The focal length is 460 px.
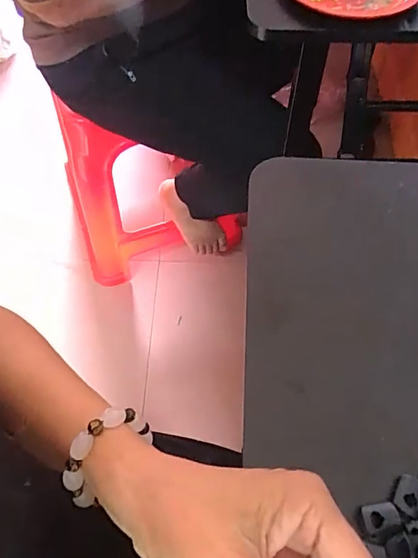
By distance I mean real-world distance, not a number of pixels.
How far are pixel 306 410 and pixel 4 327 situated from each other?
0.218m

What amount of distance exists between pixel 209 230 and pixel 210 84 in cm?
37.1

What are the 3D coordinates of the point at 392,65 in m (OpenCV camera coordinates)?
(0.519, -0.605, 1.246)

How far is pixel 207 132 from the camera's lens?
0.782 m

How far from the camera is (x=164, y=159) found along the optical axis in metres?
1.302

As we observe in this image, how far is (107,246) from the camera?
1.071 metres

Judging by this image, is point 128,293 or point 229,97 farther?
point 128,293

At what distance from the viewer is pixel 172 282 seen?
114.5 centimetres

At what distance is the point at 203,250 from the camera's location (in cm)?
106.0

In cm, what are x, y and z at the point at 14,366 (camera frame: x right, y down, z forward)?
(-12.5, 5.6, 30.7)

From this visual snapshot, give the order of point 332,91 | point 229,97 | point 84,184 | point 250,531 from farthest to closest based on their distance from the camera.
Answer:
point 332,91, point 84,184, point 229,97, point 250,531

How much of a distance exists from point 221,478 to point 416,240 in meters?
0.237

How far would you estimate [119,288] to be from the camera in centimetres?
115.3

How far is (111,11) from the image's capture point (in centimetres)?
56.9

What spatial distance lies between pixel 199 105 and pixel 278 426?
0.594 m

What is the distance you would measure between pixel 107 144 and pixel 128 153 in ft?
0.662

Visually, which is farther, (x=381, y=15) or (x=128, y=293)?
(x=128, y=293)

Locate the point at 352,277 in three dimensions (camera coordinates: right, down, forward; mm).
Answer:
(104, -1, 327)

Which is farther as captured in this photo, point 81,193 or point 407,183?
point 81,193

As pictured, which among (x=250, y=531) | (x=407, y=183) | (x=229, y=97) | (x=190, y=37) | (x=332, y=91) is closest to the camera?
(x=250, y=531)

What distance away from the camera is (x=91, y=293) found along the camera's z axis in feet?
3.937

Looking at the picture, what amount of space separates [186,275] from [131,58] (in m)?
0.589

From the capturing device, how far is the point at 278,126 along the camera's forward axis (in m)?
0.787
